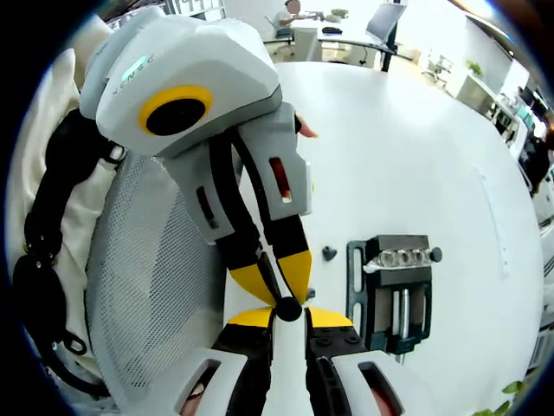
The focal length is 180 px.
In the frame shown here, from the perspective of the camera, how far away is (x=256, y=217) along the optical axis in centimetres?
26.3

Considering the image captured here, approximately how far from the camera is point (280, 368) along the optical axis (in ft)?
0.603

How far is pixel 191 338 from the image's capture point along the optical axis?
185 millimetres

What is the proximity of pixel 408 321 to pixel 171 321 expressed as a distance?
0.941 feet

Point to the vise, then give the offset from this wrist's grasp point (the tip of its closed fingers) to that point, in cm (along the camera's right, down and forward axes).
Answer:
[394,295], offset (12.9, 3.0, 6.0)

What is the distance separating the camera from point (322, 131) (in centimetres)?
31.9

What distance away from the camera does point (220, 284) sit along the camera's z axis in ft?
0.821

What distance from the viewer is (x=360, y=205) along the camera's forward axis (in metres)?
0.259

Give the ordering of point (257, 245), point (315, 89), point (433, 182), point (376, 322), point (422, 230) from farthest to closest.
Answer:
point (315, 89), point (433, 182), point (422, 230), point (376, 322), point (257, 245)

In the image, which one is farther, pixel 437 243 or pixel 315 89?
pixel 315 89

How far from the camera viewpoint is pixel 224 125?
7.4 centimetres

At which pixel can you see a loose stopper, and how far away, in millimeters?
[328,252], 224 millimeters

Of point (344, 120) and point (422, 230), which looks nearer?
point (422, 230)

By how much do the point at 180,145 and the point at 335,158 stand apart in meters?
0.267

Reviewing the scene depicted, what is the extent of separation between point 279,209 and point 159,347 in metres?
0.221

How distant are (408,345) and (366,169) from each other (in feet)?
0.890

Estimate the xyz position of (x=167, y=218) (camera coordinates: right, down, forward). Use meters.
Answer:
(-0.153, -0.003, 0.204)

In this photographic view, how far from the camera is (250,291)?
115 millimetres

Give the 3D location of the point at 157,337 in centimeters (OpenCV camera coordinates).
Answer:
(-15.2, 13.9, 14.7)
